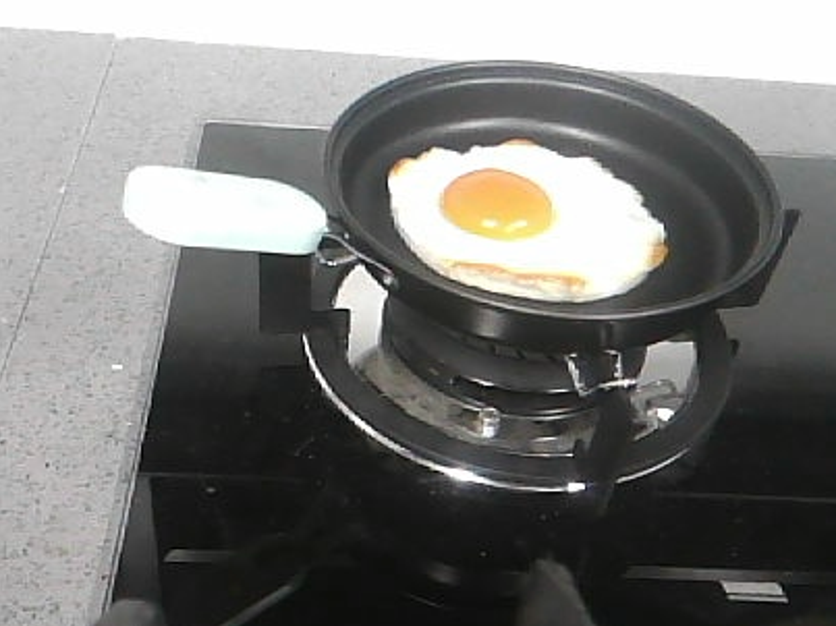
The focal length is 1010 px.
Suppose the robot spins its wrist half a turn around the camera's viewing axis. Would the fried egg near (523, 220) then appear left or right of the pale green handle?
Left.
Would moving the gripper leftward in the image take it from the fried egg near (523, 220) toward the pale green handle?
Yes.
